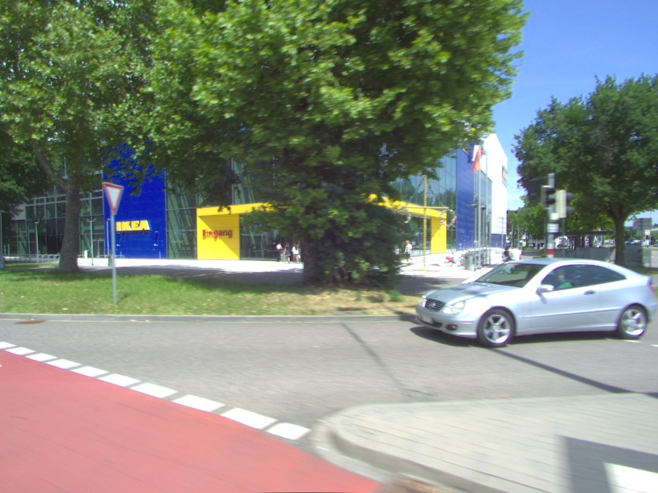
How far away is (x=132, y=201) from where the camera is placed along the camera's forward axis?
45521 mm

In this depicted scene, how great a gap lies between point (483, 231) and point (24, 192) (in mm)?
44070

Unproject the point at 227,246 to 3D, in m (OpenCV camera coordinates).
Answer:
(-10.24, 0.00, 39.90)

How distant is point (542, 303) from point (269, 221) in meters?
7.02

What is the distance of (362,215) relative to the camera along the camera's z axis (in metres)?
11.5

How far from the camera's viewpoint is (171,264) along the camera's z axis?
34757mm

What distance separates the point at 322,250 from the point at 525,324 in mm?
6711

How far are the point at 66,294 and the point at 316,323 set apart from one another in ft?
24.7

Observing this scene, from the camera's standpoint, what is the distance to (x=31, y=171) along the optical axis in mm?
39868

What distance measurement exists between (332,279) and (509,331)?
688 centimetres

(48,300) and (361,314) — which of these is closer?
(361,314)

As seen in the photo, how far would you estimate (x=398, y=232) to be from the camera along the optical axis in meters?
13.4

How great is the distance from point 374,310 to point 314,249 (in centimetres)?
339

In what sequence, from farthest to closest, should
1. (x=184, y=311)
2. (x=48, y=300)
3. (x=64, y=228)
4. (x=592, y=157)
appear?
(x=592, y=157)
(x=64, y=228)
(x=48, y=300)
(x=184, y=311)

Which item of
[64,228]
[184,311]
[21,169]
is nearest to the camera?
[184,311]

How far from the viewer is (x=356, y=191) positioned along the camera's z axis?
11603 mm

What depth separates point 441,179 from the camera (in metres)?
14.5

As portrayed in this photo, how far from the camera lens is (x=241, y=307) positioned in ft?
31.6

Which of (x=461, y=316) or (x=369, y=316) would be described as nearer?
(x=461, y=316)

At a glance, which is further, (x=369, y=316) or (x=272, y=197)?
(x=272, y=197)

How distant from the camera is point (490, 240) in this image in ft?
110

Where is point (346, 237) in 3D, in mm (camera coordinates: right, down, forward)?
(518, -259, 12029)

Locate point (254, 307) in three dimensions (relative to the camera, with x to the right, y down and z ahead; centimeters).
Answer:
(-181, 140, 960)
